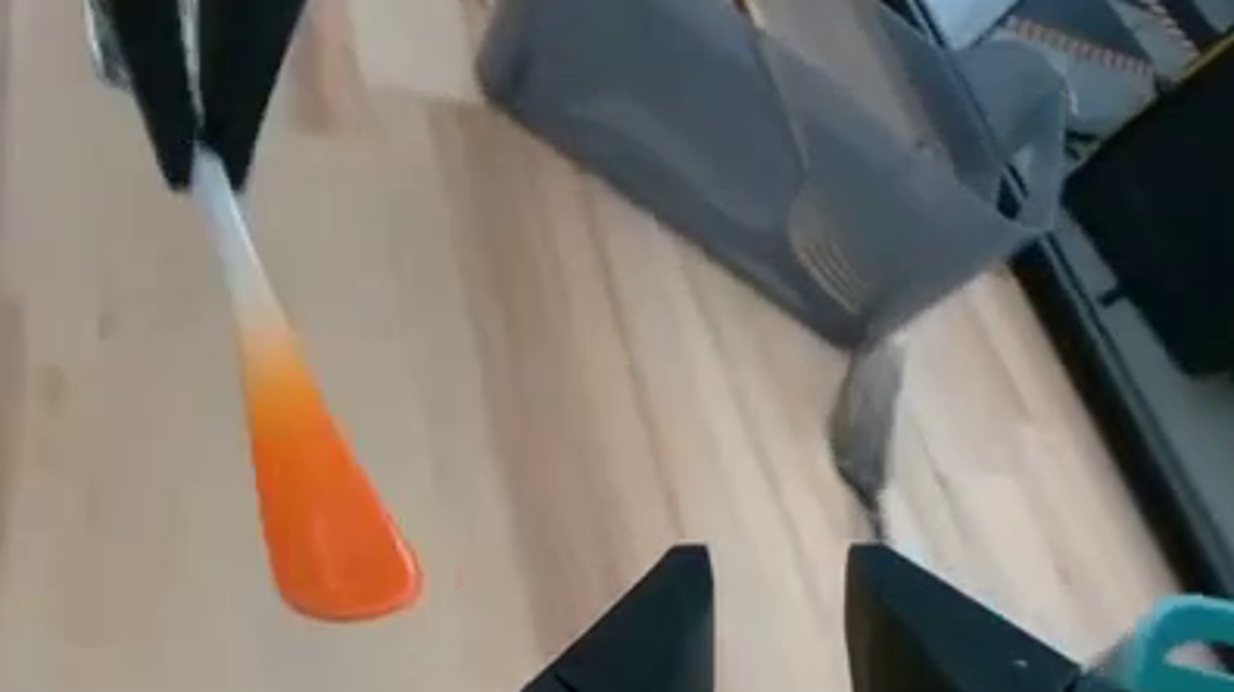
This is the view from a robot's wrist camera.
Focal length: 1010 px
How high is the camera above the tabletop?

22.0 cm

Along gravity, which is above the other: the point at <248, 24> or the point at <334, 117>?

the point at <248, 24>

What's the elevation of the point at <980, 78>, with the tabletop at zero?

5.9 cm

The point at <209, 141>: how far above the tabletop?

6.0 cm

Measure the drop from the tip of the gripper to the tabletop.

13.9 cm

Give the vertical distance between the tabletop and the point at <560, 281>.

0.0 cm

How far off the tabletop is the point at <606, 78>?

3.3 cm

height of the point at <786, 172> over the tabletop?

4.5 cm

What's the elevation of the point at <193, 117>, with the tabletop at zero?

6.4 cm

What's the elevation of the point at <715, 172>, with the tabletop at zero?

2.9 cm

